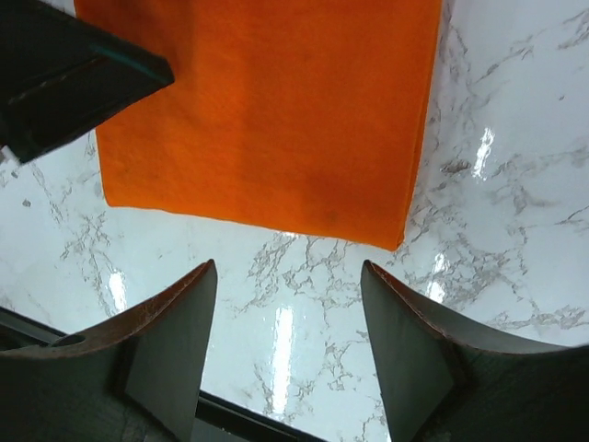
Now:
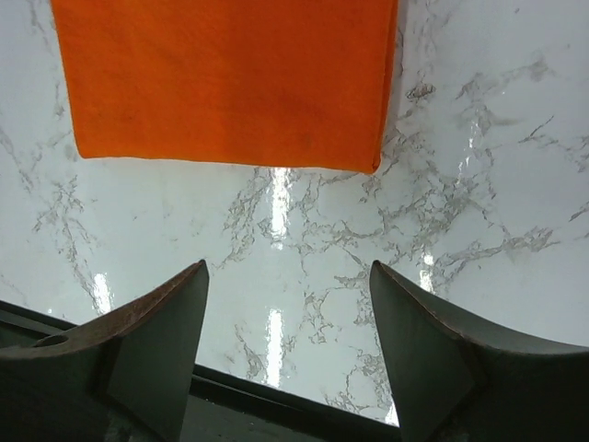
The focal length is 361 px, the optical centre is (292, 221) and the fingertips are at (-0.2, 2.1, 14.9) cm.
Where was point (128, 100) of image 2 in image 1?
[155, 160]
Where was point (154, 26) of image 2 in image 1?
[185, 94]
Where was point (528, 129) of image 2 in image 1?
[566, 212]
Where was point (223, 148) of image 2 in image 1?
[246, 214]
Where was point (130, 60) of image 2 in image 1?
[159, 123]
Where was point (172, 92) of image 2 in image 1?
[200, 157]
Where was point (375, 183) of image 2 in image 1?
[403, 249]
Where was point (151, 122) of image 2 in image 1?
[178, 180]
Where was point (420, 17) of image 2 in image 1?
[459, 95]
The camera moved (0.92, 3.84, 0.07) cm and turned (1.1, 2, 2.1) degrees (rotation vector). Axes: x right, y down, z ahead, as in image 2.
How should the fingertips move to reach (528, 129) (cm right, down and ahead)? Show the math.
In image 1: (566, 212)
Lens distortion: small
Corrected for the turn = (566, 212) rotated by (-1.1, -2, -2.1) degrees = (546, 210)
Parallax in y = 210 - 129 = 81 px
Pixels from centre = 210 - 221 = -11 px
Depth = (focal length * move down - pixels from centre * move ahead) / parallax = (361 * 3.84 - (-11) * 0.07) / 81 = (1386.24 - (-0.77)) / 81 = 1387.01 / 81 = 17.1 cm
Right of the camera ~ 11.3 cm
Down from the camera ~ -4.5 cm
Offset = (right, down, depth) - fingertips = (11.3, -4.5, 17.1) - (-0.2, 2.1, 14.9) = (11.5, -6.6, 2.2) cm
If I closed now, would that point be between the fingertips? no
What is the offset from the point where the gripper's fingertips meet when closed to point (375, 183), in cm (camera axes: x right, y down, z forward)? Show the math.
In image 1: (403, 249)
Lens distortion: small
Corrected for the turn = (403, 249) rotated by (-1.1, -2, -2.1) degrees = (391, 252)
Parallax in y = 252 - 183 = 69 px
Pixels from centre = 252 - 221 = 31 px
Depth = (focal length * move down - pixels from centre * move ahead) / parallax = (361 * 3.84 - 31 * 0.07) / 69 = (1386.24 - 2.17) / 69 = 1384.07 / 69 = 20.1 cm
Right of the camera = (x - centre x) * depth / focal length = (375 - 292) * 20.1 / 361 = 4.6 cm
Down from the camera = (y - centre y) * depth / focal length = (183 - 221) * 20.1 / 361 = -2.1 cm
Offset = (right, down, depth) - fingertips = (4.6, -2.1, 20.1) - (-0.2, 2.1, 14.9) = (4.8, -4.2, 5.2) cm
If I closed now, would that point be between the fingertips? no
